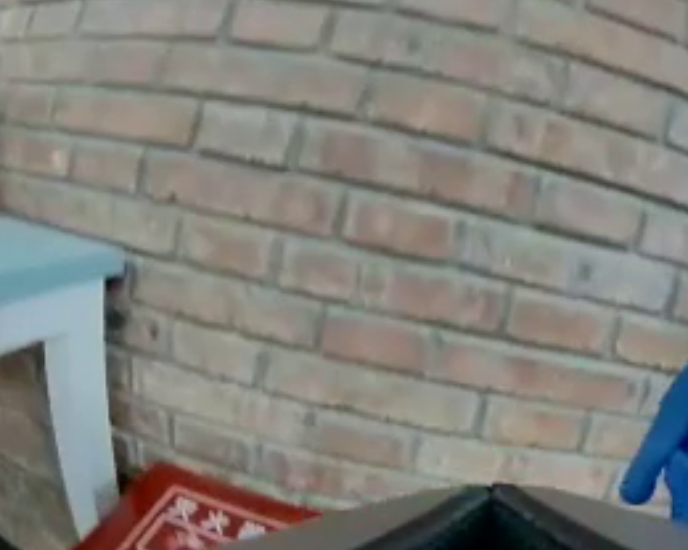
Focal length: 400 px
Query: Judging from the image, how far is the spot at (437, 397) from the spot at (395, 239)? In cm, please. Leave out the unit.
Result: 16.7
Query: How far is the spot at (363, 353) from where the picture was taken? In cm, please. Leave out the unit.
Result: 40.4
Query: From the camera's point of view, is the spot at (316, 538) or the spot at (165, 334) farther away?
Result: spot at (165, 334)
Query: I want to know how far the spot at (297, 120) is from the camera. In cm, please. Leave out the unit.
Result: 40.2
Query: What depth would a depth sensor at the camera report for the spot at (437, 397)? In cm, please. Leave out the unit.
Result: 38.9
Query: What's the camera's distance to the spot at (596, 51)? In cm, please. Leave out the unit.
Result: 31.4
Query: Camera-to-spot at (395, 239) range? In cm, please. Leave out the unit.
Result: 38.5
